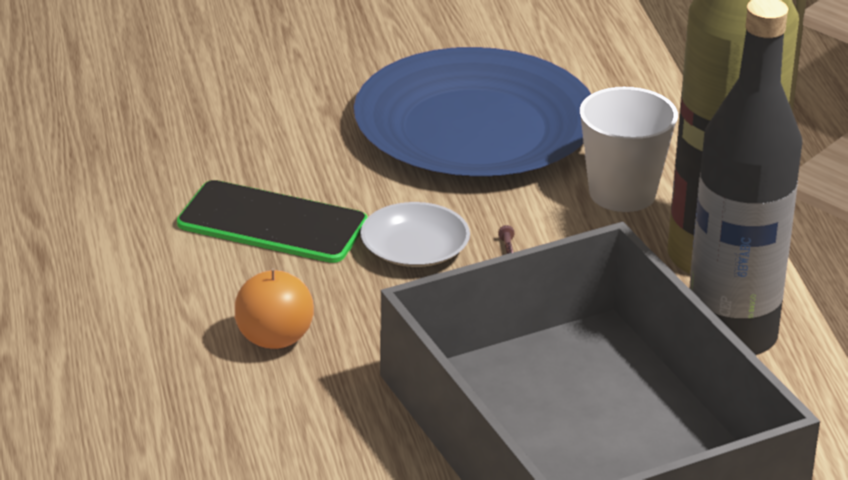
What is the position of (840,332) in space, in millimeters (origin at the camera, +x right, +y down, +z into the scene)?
(530, 118, 3079)

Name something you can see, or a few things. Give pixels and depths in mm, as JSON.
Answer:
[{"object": "cup", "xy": [626, 145], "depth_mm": 2065}, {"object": "plate", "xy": [473, 111], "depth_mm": 2243}]

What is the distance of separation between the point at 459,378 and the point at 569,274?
20.2cm

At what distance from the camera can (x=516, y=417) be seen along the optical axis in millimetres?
1878

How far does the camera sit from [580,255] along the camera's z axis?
6.380 feet

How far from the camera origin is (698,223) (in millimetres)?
1910

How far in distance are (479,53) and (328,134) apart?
182 mm

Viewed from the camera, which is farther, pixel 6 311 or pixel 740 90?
pixel 6 311

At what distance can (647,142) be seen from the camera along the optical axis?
2.066 m

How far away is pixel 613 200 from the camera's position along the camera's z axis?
6.927ft

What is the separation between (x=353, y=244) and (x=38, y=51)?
0.445 metres

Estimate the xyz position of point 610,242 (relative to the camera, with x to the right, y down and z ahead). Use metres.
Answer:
(0.150, 0.002, 1.952)

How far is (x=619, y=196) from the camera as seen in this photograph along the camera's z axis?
210.6 centimetres

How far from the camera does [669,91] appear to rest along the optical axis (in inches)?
89.97

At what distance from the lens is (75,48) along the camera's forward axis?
2334 millimetres

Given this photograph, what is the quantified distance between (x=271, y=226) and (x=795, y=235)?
4.384 feet

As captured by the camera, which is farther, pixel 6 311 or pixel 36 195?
pixel 36 195

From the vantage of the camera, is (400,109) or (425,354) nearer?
(425,354)
